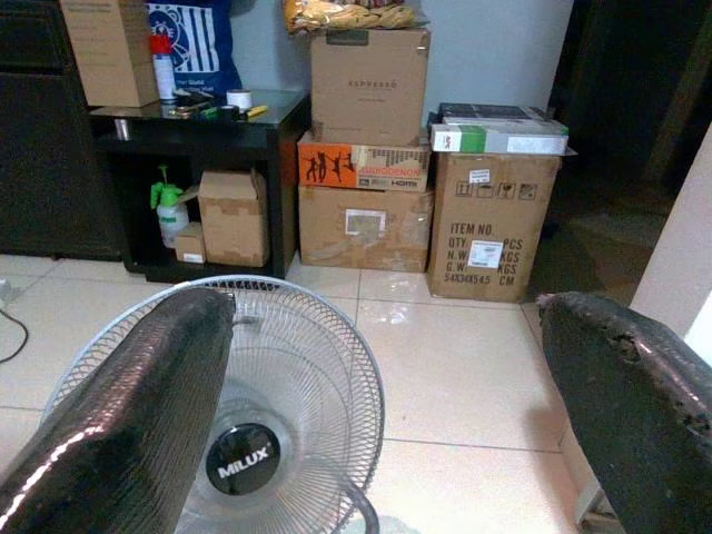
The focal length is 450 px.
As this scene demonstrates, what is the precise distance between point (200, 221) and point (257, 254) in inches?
8.14

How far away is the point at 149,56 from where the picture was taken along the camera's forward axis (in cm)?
115.8

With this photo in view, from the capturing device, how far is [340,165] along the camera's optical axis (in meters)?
1.249

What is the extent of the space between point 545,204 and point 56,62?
48.41 inches

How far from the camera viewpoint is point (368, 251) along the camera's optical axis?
1345mm

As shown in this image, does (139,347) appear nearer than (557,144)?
Yes

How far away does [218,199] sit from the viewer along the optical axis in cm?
116.5

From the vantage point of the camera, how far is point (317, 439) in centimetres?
53.9

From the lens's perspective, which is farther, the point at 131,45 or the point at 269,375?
the point at 131,45

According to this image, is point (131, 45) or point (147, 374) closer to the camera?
point (147, 374)

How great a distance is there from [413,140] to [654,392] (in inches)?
47.95

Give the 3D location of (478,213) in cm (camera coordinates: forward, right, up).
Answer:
(112.1, 30.6, 12.2)

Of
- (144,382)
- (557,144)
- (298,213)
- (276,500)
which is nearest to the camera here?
(144,382)

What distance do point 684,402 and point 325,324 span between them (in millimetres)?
516

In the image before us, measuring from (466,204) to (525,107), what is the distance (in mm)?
450

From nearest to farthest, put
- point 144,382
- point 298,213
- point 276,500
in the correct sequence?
point 144,382
point 276,500
point 298,213

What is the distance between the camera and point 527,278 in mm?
1178

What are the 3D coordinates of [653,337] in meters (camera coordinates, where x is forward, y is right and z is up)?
(0.072, 0.048, -0.012)

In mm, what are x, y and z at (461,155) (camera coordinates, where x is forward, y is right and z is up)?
(1071, 250, 253)

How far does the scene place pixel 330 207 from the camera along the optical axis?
4.244 feet

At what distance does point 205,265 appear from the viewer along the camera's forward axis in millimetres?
1258

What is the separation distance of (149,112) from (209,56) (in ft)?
0.778

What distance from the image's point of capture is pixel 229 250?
1.236m
